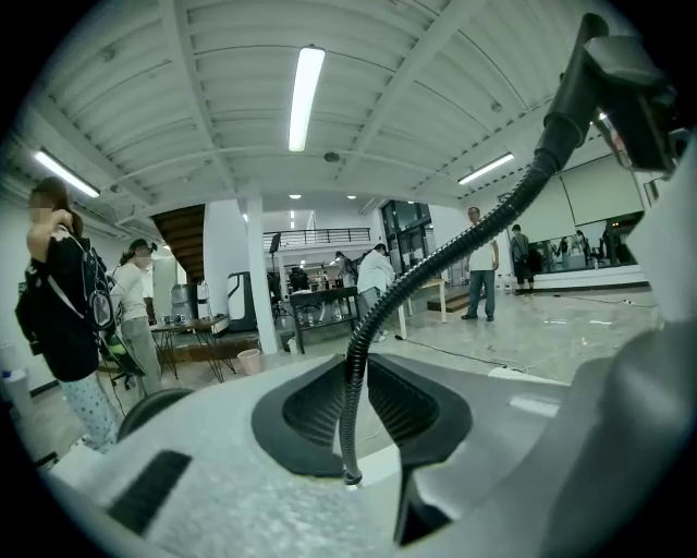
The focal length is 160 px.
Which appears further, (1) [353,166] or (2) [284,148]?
(1) [353,166]

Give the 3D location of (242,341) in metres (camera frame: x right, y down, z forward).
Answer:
(-1.699, 0.982, 2.135)

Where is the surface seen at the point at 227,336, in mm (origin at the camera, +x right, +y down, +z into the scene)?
(-2084, 970, 2231)

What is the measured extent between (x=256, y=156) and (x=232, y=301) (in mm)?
2360

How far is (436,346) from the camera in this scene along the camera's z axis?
185.9cm

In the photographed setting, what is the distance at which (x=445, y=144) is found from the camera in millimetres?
2048

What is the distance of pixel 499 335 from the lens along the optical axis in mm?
1650

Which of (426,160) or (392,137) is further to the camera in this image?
(426,160)

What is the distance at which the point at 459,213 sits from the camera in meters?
4.405

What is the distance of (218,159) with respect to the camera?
1483 millimetres

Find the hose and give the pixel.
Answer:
[436, 265]

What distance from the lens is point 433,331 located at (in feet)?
7.574

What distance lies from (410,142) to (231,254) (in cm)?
385.7

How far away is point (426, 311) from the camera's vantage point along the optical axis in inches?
139.08

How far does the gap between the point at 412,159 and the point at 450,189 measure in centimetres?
189.8

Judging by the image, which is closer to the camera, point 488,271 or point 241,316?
point 488,271

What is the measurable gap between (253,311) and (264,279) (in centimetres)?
69.9

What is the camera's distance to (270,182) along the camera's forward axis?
2443mm
